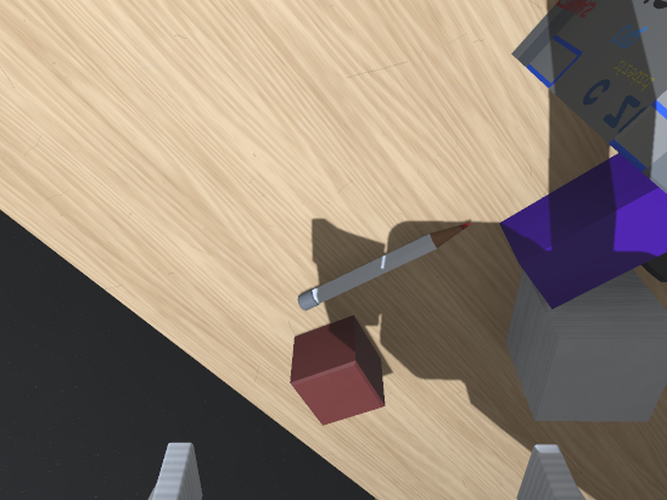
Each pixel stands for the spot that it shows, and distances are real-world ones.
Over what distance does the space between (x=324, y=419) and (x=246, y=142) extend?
145 millimetres

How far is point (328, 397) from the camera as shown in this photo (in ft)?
0.876

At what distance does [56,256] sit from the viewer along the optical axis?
0.608m

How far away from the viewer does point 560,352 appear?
22.7 centimetres

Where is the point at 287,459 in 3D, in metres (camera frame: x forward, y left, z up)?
(0.747, 0.064, -0.294)

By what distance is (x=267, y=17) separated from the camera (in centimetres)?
20.3

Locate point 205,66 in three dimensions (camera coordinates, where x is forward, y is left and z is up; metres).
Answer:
(0.213, 0.051, 0.073)

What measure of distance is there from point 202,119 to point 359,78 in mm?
68

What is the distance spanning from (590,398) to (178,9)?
0.782 feet

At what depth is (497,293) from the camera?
0.904ft

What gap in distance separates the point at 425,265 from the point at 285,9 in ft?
0.439

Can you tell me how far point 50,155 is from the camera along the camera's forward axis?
23.4cm

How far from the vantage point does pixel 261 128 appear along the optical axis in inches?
8.95

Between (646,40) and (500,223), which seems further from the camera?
(500,223)

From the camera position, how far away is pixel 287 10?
0.662ft
